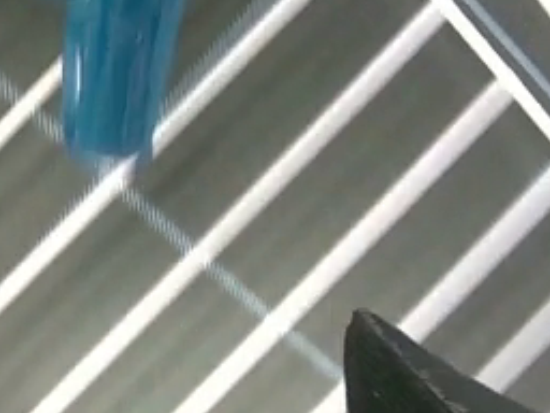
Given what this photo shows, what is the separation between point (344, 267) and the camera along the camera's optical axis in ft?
0.846

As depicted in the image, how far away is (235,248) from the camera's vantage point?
24.7 centimetres

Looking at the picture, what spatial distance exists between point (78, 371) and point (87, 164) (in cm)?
6.1

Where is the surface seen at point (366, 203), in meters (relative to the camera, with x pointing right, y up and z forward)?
(0.026, 0.001, 0.255)

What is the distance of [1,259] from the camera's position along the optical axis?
22.8 cm

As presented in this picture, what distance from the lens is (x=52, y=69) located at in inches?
8.75

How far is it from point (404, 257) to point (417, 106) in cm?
4.5

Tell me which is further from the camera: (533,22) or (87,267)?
(533,22)

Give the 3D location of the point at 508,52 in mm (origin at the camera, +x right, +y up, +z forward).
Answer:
(68, 45, 261)

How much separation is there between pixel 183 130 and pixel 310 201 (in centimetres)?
4.3

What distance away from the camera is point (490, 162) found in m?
0.263

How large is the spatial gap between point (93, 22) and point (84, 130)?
24 mm

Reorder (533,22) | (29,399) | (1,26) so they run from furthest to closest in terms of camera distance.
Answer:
(533,22), (29,399), (1,26)

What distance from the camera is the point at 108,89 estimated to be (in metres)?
0.150

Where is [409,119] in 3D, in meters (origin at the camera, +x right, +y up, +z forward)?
(0.038, 0.025, 0.253)

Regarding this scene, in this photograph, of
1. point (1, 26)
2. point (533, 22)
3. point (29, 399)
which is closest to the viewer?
point (1, 26)

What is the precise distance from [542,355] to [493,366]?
18 millimetres

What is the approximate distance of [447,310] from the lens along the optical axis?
0.885ft

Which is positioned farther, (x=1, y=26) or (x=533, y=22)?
(x=533, y=22)

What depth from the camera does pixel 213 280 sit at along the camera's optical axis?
0.248 m

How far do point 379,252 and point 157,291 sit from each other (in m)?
0.068

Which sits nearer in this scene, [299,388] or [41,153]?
[41,153]

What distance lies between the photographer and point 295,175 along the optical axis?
24.8cm
